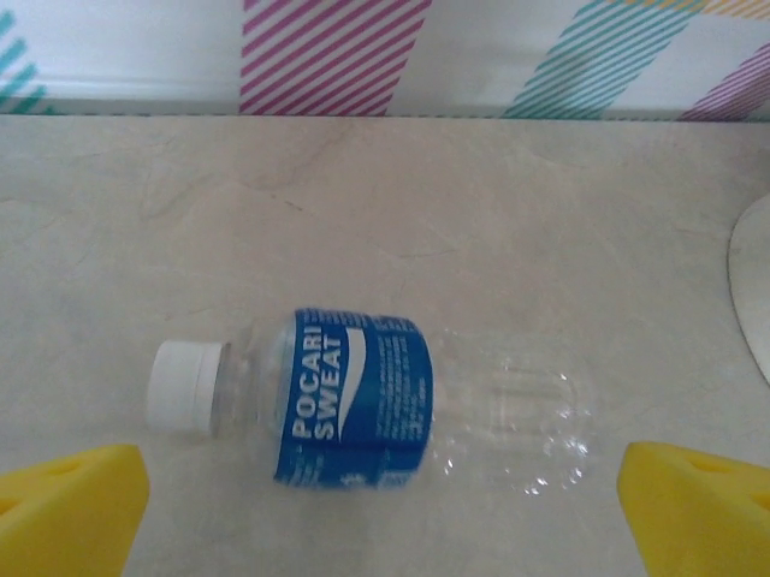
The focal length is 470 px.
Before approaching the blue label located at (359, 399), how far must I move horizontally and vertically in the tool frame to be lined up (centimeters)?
left 0.7 centimeters; down 2.2 centimeters
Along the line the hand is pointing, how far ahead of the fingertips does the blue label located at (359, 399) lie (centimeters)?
around 4.8 centimeters
